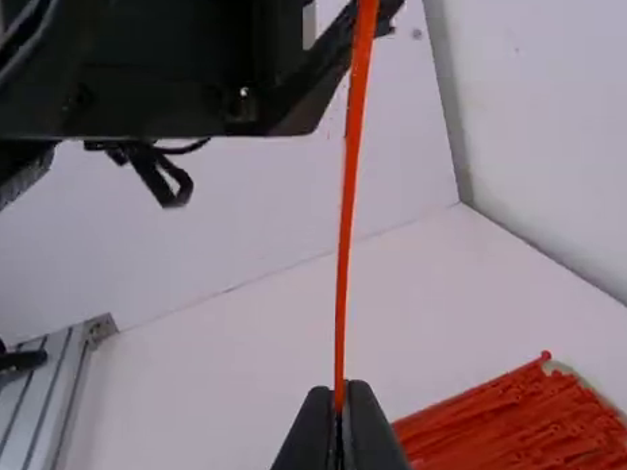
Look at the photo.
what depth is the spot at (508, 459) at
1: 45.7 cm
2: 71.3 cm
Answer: 1: 45.7 cm
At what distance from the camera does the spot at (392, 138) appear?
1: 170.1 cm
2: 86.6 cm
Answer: 2: 86.6 cm
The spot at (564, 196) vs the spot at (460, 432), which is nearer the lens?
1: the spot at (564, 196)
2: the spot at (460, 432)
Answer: 2: the spot at (460, 432)
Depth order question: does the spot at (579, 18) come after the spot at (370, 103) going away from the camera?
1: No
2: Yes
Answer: 1: No
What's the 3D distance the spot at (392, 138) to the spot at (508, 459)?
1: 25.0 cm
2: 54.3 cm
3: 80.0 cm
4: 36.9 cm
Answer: 2: 54.3 cm
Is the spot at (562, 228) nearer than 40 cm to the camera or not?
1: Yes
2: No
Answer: 2: No
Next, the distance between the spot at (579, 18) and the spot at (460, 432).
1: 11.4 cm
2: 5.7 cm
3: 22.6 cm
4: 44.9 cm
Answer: 4: 44.9 cm
